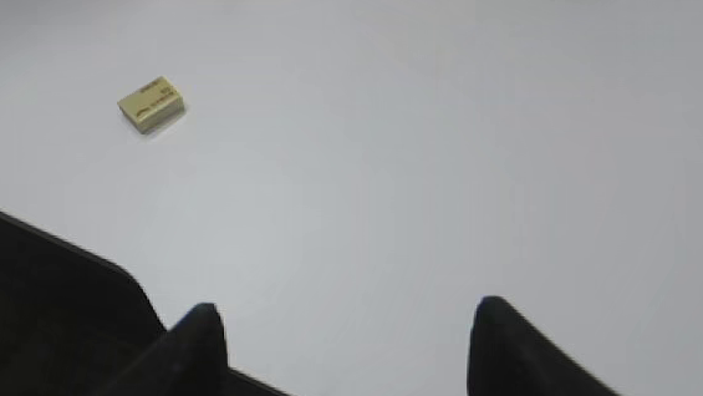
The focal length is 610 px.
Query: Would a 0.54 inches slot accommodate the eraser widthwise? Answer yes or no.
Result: no
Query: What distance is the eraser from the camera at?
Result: 14 inches
